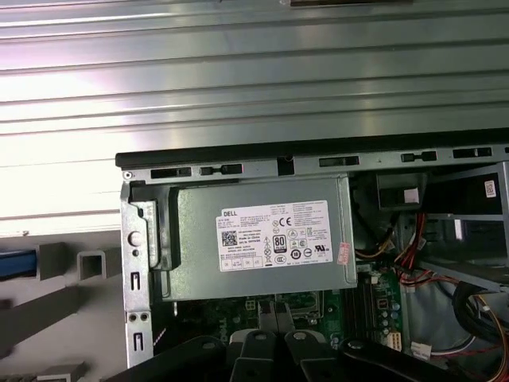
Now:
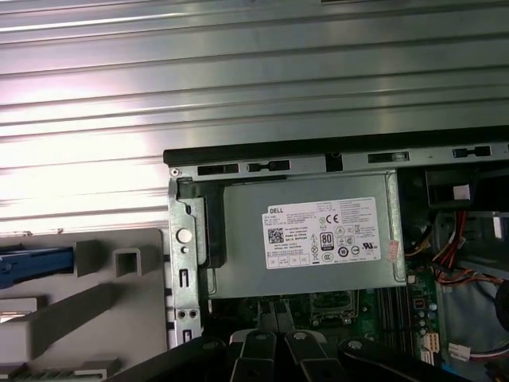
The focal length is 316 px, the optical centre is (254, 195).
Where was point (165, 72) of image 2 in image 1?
[134, 74]
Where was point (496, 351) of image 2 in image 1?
[455, 348]
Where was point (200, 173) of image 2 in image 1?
[153, 177]
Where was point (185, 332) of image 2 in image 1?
[136, 335]
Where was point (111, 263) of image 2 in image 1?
[76, 265]
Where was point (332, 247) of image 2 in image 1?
[285, 250]
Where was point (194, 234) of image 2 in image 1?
[146, 237]
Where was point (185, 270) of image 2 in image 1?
[137, 273]
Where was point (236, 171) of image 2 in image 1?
[189, 174]
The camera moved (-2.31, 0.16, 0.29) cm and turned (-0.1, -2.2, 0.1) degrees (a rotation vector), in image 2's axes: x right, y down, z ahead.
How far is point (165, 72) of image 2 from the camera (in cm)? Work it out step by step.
In image 1: (134, 74)
Lens distortion: small
Corrected for the turn = (134, 74) rotated by (0.1, 2.2, -0.1) degrees = (147, 75)
Parallax in x = 147 - 165 = -18 px
Pixels from centre = 147 - 254 = -107 px
Depth = (focal length · move right - pixels from centre · move ahead) / parallax = (316 · (-2.31) - (-107) · 0.29) / (-18) = (-729.96 - (-31.03)) / (-18) = -698.93 / (-18) = 38.8 cm
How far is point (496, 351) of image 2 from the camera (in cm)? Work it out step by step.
In image 1: (455, 348)
Lens distortion: small
Corrected for the turn = (455, 348) rotated by (0.1, 2.2, -0.1) degrees = (473, 351)
Parallax in x = 473 - 496 = -23 px
Pixels from centre = 473 - 254 = 219 px
Depth = (focal length · move right - pixels from centre · move ahead) / parallax = (316 · (-2.31) - 219 · 0.29) / (-23) = (-729.96 - 63.51) / (-23) = -793.47 / (-23) = 34.5 cm
